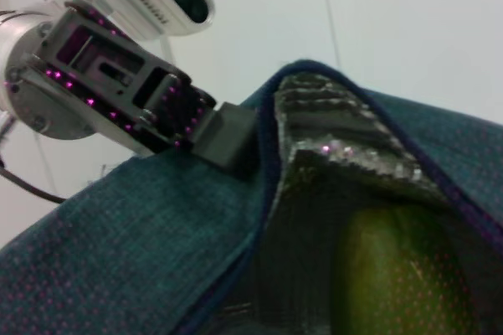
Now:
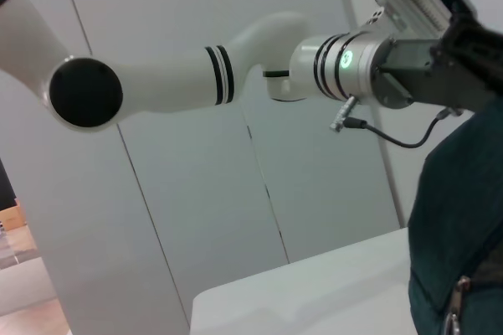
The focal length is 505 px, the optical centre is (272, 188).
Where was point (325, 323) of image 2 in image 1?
out of view
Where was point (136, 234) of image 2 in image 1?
out of view
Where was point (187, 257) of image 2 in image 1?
out of view
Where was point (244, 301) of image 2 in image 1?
out of view
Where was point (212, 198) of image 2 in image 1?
out of view
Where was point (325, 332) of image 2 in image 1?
out of view
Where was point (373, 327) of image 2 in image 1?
out of view
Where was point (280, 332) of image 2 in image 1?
out of view
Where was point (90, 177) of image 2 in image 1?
out of view
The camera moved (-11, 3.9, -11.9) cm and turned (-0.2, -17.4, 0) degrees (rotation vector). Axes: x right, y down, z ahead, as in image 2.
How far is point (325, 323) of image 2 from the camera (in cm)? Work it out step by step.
Same point in image 1: out of view, so can't triangulate
Depth by eye: about 61.1 cm
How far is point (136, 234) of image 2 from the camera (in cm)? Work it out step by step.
Same point in image 1: out of view, so can't triangulate
Depth by eye: about 160.6 cm
